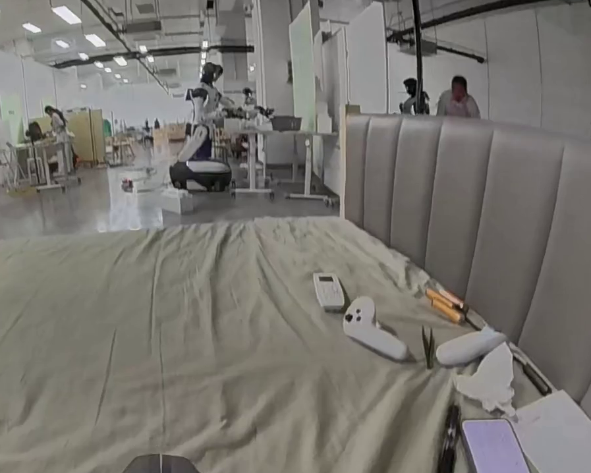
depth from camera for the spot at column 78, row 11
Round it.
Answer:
about 553 centimeters
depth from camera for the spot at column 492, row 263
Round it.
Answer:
about 65 centimeters
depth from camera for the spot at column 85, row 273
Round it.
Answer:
about 73 centimeters
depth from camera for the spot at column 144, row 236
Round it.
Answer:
about 100 centimeters
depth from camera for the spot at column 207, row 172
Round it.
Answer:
about 407 centimeters
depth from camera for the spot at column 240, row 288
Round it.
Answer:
about 72 centimeters
